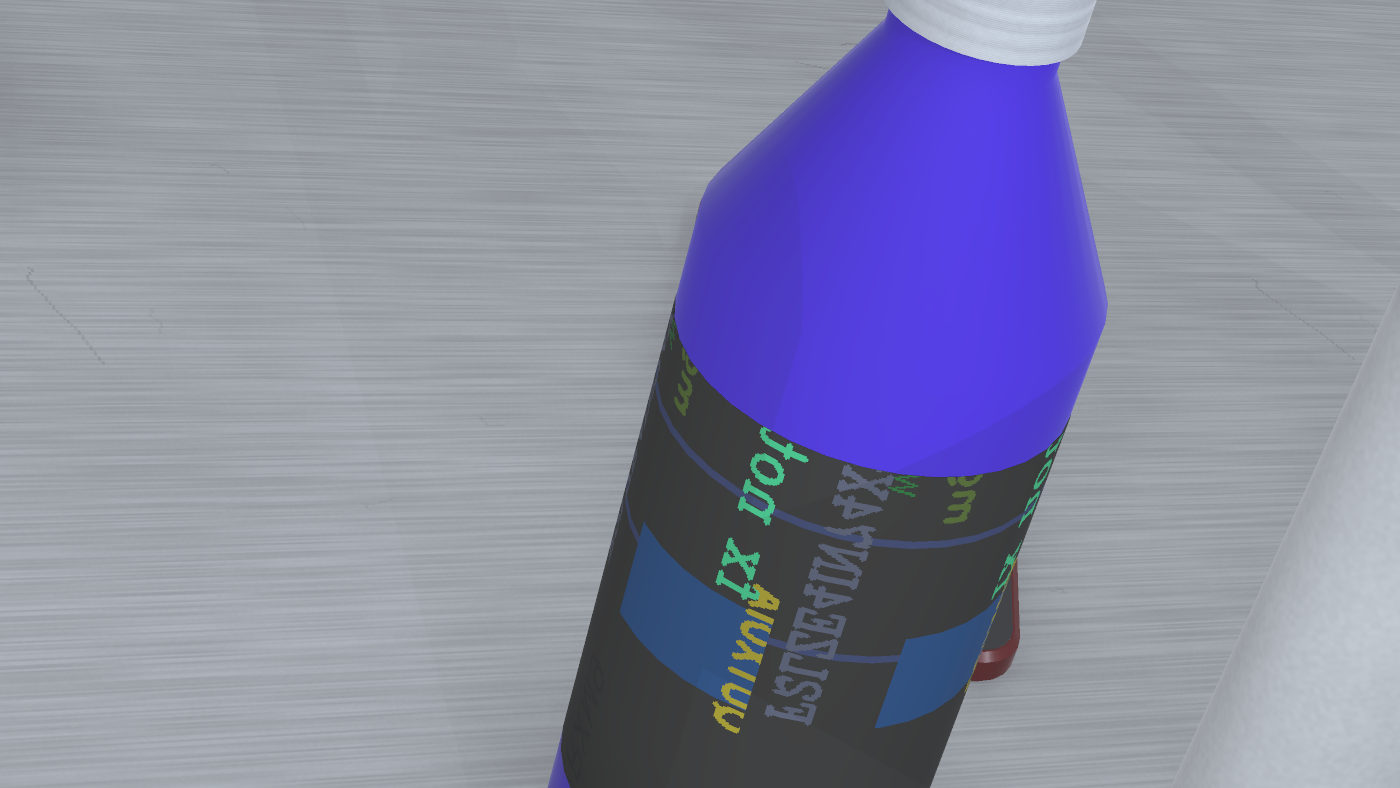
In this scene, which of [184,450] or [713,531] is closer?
[713,531]

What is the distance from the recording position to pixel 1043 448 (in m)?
0.398

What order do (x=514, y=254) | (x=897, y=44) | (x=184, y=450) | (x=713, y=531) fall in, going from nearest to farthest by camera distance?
1. (x=897, y=44)
2. (x=713, y=531)
3. (x=184, y=450)
4. (x=514, y=254)

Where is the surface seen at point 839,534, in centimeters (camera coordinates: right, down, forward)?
(2.1, 2.1, 39.2)

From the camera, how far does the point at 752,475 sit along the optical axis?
1.287 feet

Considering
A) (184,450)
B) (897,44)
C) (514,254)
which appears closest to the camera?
(897,44)

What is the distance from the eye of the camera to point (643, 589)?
1.374 ft

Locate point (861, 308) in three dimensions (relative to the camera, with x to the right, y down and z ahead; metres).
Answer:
(0.023, -0.012, 0.374)

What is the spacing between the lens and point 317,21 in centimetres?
67.7

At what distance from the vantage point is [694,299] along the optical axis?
15.55 inches

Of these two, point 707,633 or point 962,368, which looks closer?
point 962,368

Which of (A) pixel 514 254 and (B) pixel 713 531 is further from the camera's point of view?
(A) pixel 514 254

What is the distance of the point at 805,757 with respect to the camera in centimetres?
41.8

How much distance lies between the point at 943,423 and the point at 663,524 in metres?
0.053

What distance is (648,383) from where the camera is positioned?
0.579 metres

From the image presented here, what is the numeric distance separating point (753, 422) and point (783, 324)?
18 millimetres

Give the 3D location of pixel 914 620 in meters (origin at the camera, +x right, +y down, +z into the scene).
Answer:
(0.033, 0.035, 0.405)

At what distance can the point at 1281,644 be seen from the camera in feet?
0.726

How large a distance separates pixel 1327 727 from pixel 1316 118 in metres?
0.565

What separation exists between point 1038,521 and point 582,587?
0.362ft

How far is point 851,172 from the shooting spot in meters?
0.375

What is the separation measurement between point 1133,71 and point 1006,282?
15.70 inches

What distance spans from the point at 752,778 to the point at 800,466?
6.2 centimetres
